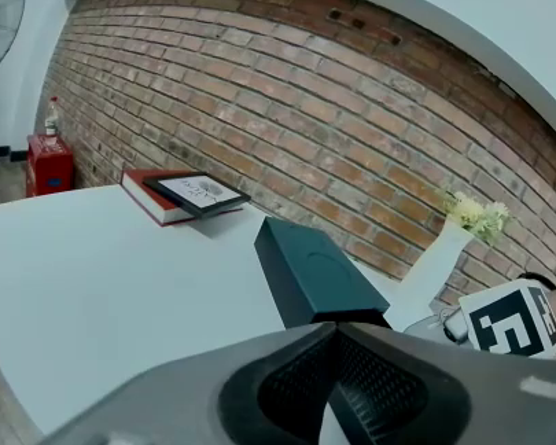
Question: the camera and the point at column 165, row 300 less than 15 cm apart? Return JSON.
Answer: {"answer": false}

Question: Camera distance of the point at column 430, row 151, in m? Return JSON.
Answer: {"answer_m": 0.442}

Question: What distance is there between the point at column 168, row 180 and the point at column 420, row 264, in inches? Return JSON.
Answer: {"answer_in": 23.7}

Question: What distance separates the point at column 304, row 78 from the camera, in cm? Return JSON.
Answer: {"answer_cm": 51.7}

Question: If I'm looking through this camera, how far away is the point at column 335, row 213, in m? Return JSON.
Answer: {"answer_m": 0.568}

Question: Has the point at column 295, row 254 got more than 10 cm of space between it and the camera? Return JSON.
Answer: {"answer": true}

